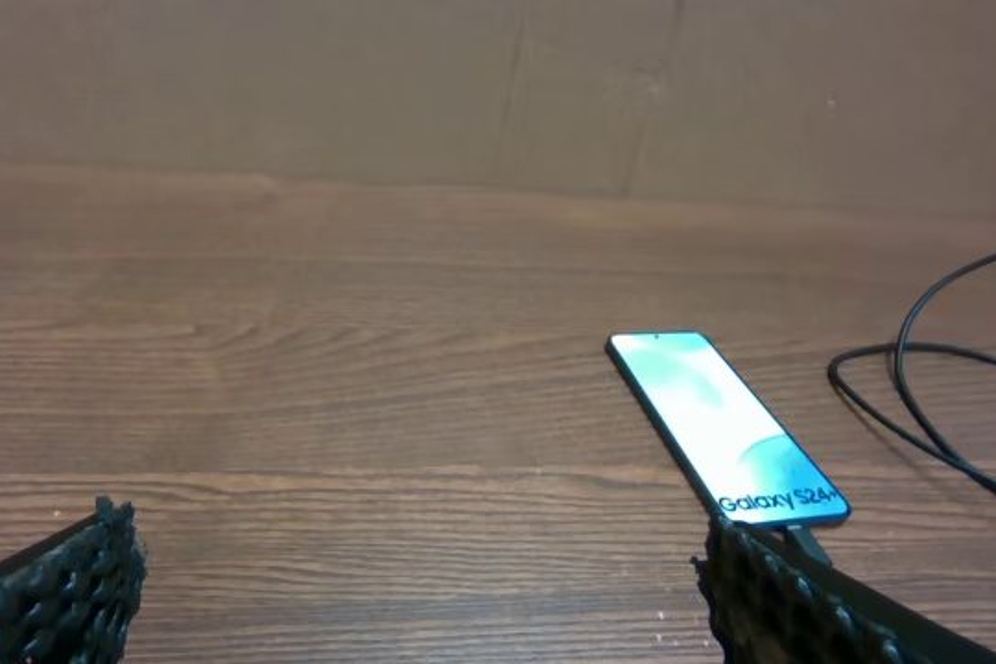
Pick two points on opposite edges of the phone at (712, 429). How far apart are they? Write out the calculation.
True size ≈ 15.3 cm
Endpoints: (632, 335), (792, 522)
Size in pixels = √((792 - 632)² + (522 - 335)²) = 246 px
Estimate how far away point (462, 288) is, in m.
0.46
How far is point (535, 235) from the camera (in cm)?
54.4
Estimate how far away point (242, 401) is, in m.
0.34
